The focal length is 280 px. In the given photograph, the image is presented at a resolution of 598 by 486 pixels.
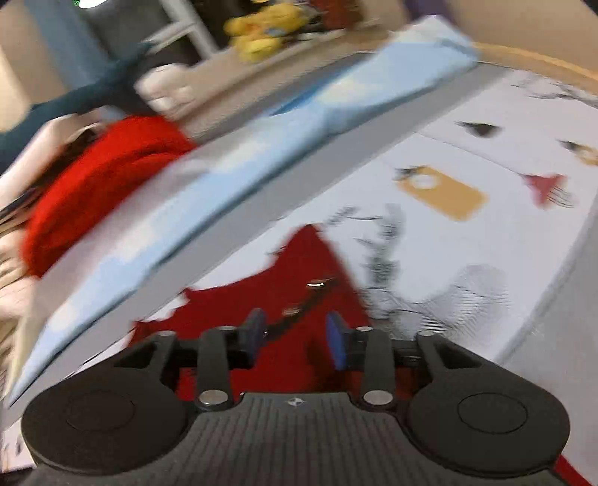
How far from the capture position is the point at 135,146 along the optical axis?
0.523 metres

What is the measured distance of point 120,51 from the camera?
1213 millimetres

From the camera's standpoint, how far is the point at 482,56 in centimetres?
50.0

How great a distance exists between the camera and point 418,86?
504 millimetres

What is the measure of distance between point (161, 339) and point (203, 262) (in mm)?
364

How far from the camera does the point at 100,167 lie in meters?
0.485

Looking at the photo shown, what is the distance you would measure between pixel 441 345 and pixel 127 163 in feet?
2.105

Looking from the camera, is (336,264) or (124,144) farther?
(124,144)

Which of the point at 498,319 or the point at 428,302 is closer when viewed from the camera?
the point at 498,319

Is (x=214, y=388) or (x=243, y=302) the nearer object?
(x=214, y=388)

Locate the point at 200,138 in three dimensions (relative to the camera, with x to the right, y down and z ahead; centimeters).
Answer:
(-36.9, -43.2, 96.2)

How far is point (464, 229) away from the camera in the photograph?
263 millimetres

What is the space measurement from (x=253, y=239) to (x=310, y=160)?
0.633ft

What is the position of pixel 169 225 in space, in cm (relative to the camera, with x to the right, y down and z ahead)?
(-26.6, -5.4, 54.0)

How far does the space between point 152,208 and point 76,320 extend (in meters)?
0.328

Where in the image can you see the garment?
[283,299]

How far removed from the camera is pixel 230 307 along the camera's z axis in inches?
11.55

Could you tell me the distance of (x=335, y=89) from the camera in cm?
60.5
